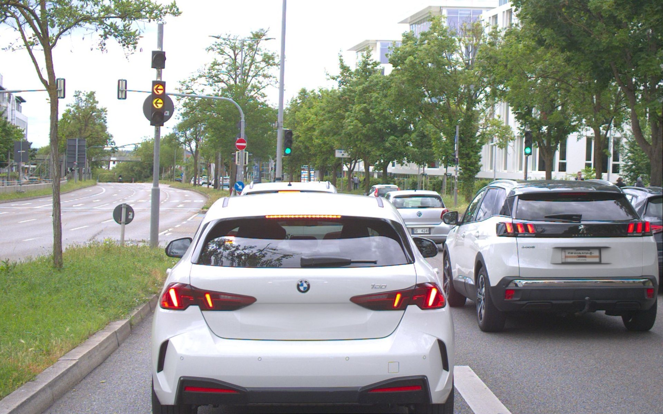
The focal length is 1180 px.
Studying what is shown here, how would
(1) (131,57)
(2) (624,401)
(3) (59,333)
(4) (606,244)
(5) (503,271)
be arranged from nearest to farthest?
1. (2) (624,401)
2. (3) (59,333)
3. (4) (606,244)
4. (5) (503,271)
5. (1) (131,57)

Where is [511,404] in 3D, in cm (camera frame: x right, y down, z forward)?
(130, 144, 847)

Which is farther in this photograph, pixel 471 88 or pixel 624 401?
pixel 471 88

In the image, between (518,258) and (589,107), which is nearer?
(518,258)

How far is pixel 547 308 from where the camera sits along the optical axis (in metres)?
10.9

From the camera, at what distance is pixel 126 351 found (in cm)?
1092

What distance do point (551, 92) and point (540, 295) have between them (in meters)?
29.2

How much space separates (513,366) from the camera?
10.2 meters

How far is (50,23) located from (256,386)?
8599 mm

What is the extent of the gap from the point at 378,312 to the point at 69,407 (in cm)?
269

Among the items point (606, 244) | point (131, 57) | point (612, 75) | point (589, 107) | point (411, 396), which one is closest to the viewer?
point (411, 396)

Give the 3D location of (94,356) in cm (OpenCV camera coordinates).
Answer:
(-189, 123, 953)

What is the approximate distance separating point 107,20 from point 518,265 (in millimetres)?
7409

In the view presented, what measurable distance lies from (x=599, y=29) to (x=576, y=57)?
205 cm

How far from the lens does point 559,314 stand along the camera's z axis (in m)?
10.9

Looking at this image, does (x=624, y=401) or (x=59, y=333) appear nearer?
(x=624, y=401)

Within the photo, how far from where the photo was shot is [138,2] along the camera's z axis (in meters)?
15.5

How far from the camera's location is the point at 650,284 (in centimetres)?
1099

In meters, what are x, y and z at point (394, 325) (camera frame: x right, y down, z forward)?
(0.36, 0.67, 6.52)

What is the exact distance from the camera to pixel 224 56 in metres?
79.6

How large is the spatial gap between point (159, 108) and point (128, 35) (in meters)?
7.66

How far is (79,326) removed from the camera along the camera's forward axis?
1073 centimetres

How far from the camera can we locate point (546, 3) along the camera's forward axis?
31651 mm
